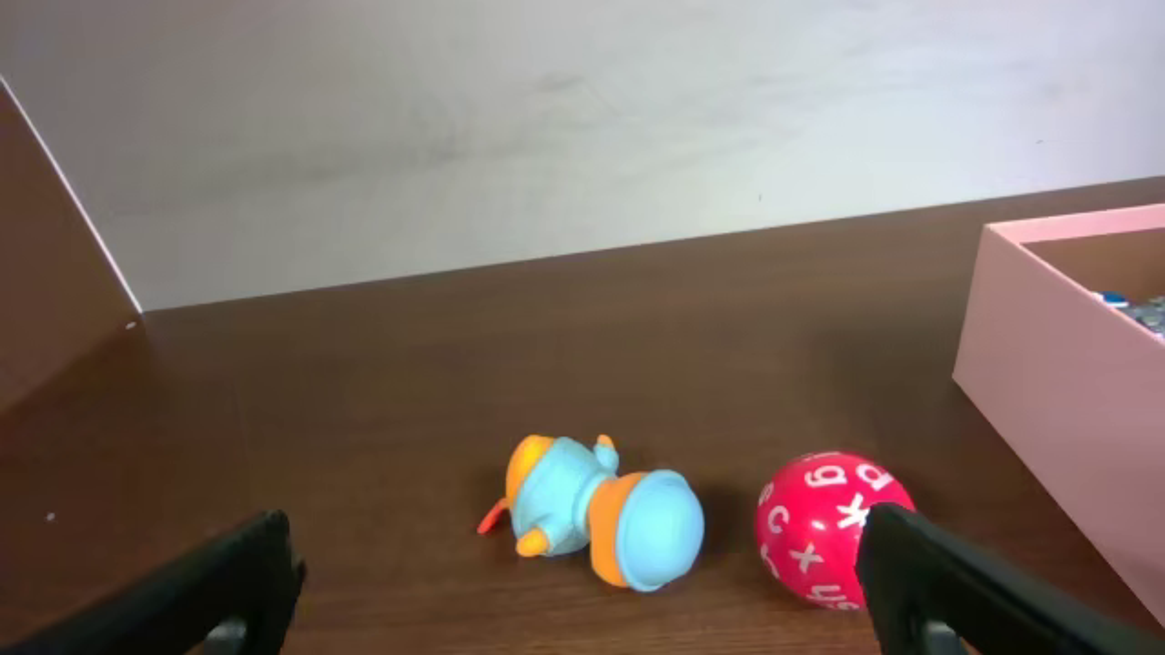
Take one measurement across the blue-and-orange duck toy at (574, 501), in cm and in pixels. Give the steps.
True span ~ 10.2 cm
Endpoints: (507, 469), (693, 557)
Span in pixels = sqrt((693 - 507)**2 + (557 - 469)**2) = 206 px
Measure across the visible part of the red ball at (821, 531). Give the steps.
True span ~ 6.1 cm
Endpoints: (792, 590), (858, 458)
Span in pixels = sqrt((858 - 792)**2 + (590 - 458)**2) = 148 px
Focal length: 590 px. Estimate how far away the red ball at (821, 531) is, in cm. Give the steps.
Distance from the camera = focal length * true span / span in pixels = 590 * 6.1 / 148 = 24.3 cm
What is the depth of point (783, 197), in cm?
59.3
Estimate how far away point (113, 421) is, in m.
0.476
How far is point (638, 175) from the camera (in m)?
0.586
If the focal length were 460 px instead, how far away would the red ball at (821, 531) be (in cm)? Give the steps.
Distance from the camera = focal length * true span / span in pixels = 460 * 6.1 / 148 = 19.0 cm
